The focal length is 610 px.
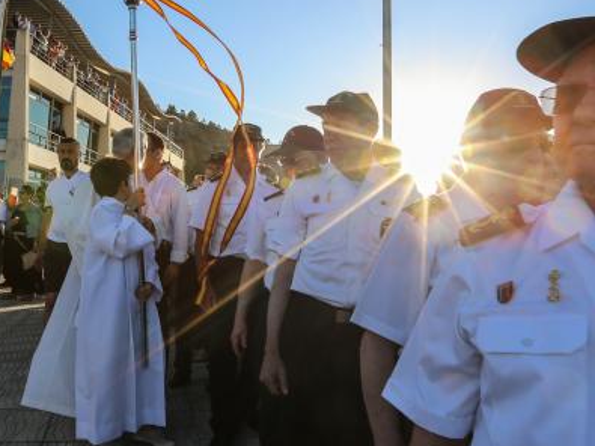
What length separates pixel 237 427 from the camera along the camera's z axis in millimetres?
4374

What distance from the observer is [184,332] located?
6.16m

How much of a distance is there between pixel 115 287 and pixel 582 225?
3.40 meters

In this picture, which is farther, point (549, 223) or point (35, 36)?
point (35, 36)

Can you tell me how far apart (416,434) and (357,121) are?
69.0 inches

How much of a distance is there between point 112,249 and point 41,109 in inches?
974

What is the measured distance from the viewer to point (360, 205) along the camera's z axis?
9.64 feet

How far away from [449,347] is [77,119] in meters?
30.9

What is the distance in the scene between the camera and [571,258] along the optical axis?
1.44m

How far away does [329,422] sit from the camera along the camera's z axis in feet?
8.86

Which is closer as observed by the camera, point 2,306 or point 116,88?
point 2,306

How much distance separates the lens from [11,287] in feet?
37.9

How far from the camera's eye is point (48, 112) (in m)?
27.2

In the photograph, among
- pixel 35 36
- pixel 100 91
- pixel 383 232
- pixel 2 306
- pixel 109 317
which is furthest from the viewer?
pixel 100 91

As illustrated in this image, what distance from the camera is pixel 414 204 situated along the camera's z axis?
7.40 feet

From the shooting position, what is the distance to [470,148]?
7.49 ft

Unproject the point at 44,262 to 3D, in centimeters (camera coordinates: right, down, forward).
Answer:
(-288, 46, 677)

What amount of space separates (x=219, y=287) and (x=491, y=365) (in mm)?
4084

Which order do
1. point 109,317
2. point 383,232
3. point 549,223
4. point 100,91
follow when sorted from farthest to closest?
point 100,91, point 109,317, point 383,232, point 549,223

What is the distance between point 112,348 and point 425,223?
2.69 meters

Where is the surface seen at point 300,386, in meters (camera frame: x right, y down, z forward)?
(0.01, 0.73, 2.84)

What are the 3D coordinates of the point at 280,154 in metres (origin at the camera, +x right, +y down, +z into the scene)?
(-0.13, -0.52, 4.60)

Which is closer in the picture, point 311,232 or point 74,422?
point 311,232
